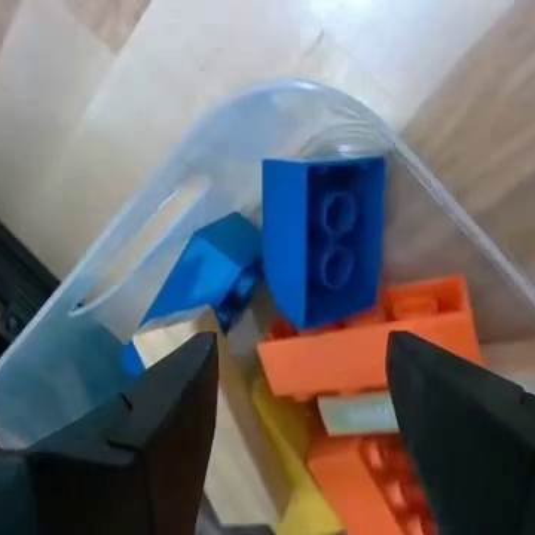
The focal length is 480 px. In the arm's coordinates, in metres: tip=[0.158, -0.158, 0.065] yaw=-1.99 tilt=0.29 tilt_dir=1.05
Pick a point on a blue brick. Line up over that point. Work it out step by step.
Blue brick: at (323, 237)
Spot straight below the gripper: (324, 304)
Gap right in the picture ≈ -0.001 m
Gap up in the picture ≈ 0.019 m
Picture right, in the arm's axes = (cos(yaw), sin(yaw)) = (cos(-1.99), sin(-1.99)) = (-0.407, -0.913)
Picture up, in the arm's axes = (-sin(yaw), cos(yaw)) = (0.913, -0.407)
Move = gap right · picture right + gap up · picture up = -0.001 · (-0.407, -0.913) + 0.019 · (0.913, -0.407) = (0.018, -0.007) m
Goal = tip + move = (0.158, -0.158) + (0.018, -0.007) = (0.176, -0.165) m
Distance to move = √(0.018² + (-0.007)²) = 0.019 m
Lined up before the move (within 0.02 m)? 0.019 < 0.02, so yes
